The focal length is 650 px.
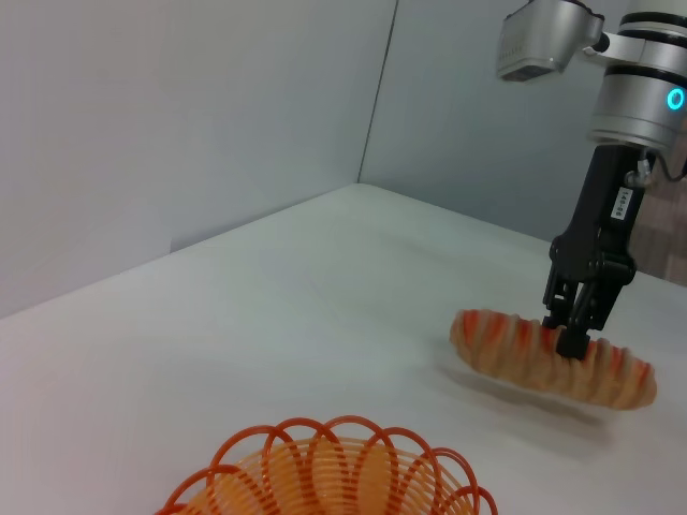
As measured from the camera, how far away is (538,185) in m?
0.83

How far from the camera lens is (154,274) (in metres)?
0.55

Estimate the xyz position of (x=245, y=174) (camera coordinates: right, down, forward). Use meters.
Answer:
(-0.090, -0.086, 0.646)

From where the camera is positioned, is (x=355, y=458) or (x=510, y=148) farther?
(x=510, y=148)

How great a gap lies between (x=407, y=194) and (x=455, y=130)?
0.11 metres

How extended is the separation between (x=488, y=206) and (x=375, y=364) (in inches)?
17.46

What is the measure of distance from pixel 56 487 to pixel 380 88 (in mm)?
654

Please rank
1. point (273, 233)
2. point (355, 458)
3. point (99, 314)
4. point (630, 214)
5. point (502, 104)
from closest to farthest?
1. point (355, 458)
2. point (630, 214)
3. point (99, 314)
4. point (273, 233)
5. point (502, 104)

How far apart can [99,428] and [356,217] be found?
0.46 metres

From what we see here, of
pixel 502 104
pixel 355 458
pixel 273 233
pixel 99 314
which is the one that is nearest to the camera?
pixel 355 458

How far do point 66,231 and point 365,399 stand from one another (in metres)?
0.24

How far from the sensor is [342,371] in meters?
0.46

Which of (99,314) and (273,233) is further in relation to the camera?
(273,233)

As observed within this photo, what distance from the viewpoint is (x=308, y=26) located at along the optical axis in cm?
64.9

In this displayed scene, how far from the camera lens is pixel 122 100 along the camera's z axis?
1.544 ft

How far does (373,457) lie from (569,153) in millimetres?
593

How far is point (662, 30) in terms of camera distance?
0.39m

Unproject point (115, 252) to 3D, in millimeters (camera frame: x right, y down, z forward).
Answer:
(-176, -6, 522)

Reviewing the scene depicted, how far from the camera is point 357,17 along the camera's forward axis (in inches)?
28.78

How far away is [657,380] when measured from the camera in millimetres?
537

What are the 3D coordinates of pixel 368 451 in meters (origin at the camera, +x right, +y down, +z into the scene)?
(0.016, 0.097, 0.333)

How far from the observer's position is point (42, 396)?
38.2cm

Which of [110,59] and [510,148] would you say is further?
[510,148]
